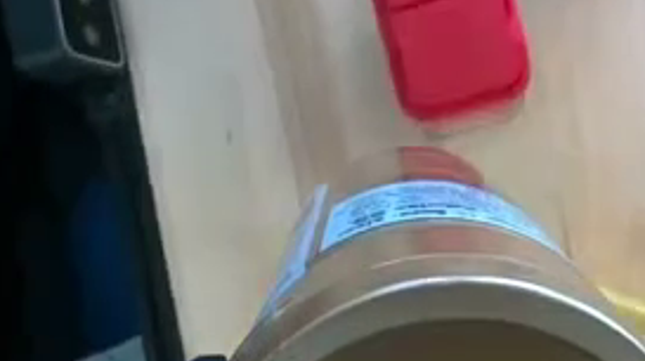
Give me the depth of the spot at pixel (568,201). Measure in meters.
0.330
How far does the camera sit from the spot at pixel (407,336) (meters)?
0.085
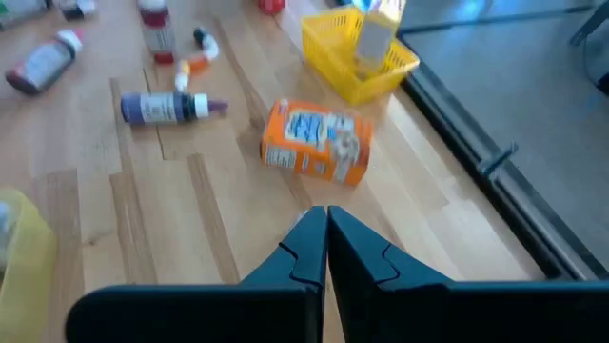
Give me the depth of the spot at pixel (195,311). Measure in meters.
0.035
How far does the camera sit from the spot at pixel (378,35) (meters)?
0.368
